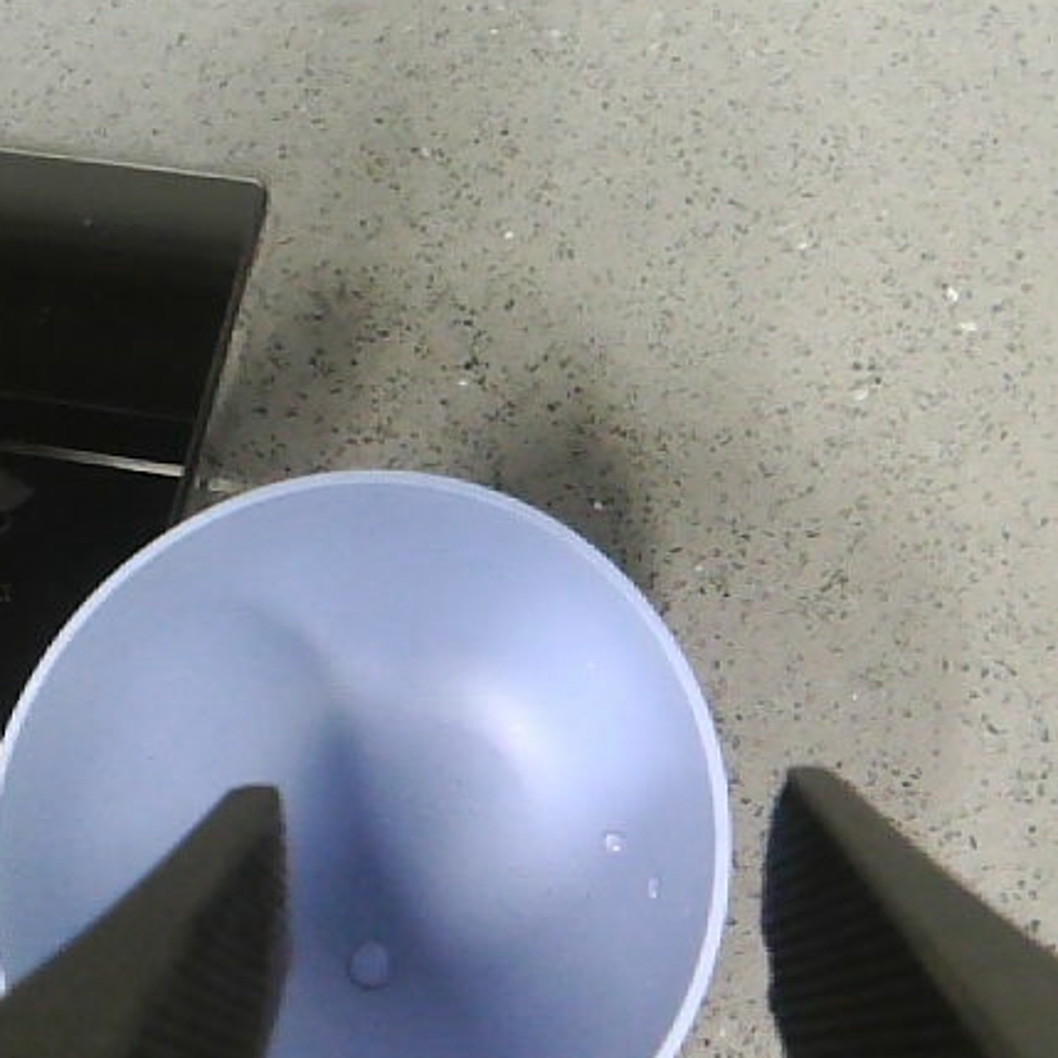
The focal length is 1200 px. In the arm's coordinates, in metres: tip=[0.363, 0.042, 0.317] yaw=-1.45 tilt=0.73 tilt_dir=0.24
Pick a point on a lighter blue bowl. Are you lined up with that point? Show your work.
Lighter blue bowl: pixel (469, 711)
Going straight down, the gripper lands at: (621, 935)
Gap right in the image ≈ -0.036 m
Gap up in the image ≈ 0.056 m
Image right, in the arm's axes = (cos(yaw), sin(yaw)) = (cos(-1.45), sin(-1.45)) = (0.121, -0.993)
Image up, in the arm's axes = (-sin(yaw), cos(yaw)) = (0.993, 0.121)
Move = gap right * image right + gap up * image up = -0.036 * (0.121, -0.993) + 0.056 * (0.993, 0.121) = (0.051, 0.043) m
New position = tip + move = (0.363, 0.042) + (0.051, 0.043) = (0.414, 0.085) m
Distance to move = sqrt(0.051^2 + 0.043^2) = 0.067 m
Lined up (within 0.02 m)? 0.067 >= 0.02, so no
